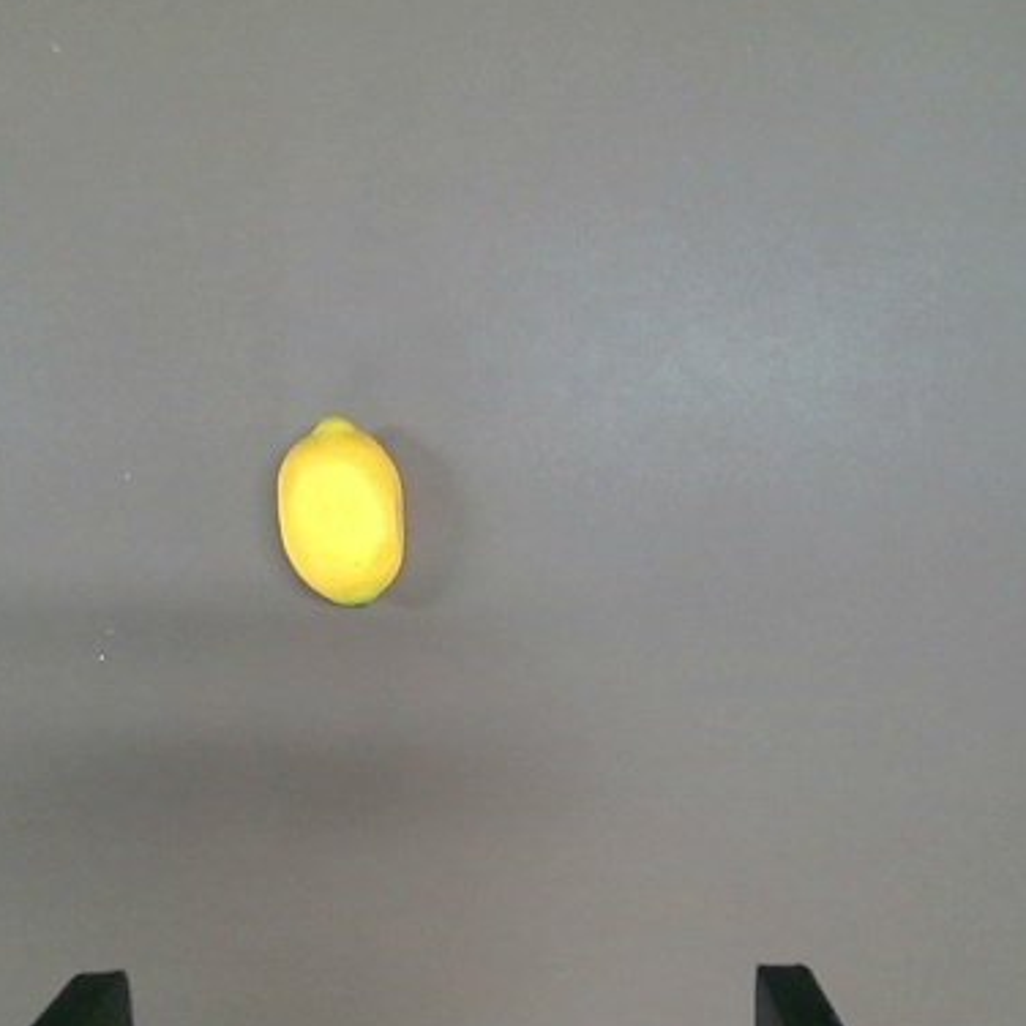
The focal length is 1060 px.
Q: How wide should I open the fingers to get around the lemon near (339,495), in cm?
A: Around 5.9 cm across.
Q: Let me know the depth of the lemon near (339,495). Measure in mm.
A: Somewhere near 503 mm.
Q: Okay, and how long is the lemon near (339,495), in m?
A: 0.092 m end to end.
